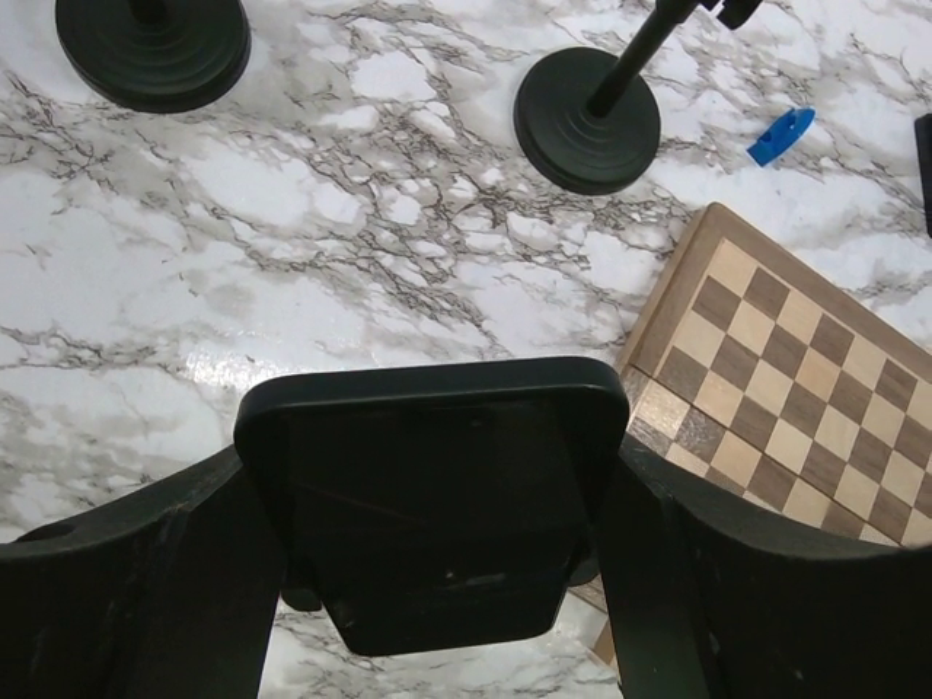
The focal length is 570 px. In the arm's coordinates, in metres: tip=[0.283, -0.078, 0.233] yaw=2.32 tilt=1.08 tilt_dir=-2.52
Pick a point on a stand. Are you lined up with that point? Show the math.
Stand: pixel (163, 57)
Going straight down, the gripper lands at: (445, 428)
Gap right in the image ≈ -0.143 m
Gap up in the image ≈ 0.241 m
Image right, in the arm's axes = (cos(yaw), sin(yaw)) = (cos(2.32), sin(2.32)) = (-0.681, 0.732)
Image up, in the arm's axes = (-sin(yaw), cos(yaw)) = (-0.732, -0.681)
Move = gap right * image right + gap up * image up = -0.143 * (-0.681, 0.732) + 0.241 * (-0.732, -0.681) = (-0.079, -0.269) m
Goal = tip + move = (0.283, -0.078) + (-0.079, -0.269) = (0.204, -0.347) m
Length of the move = sqrt((-0.079)^2 + (-0.269)^2) = 0.280 m
Lined up (within 0.02 m)? 0.280 >= 0.02, so no
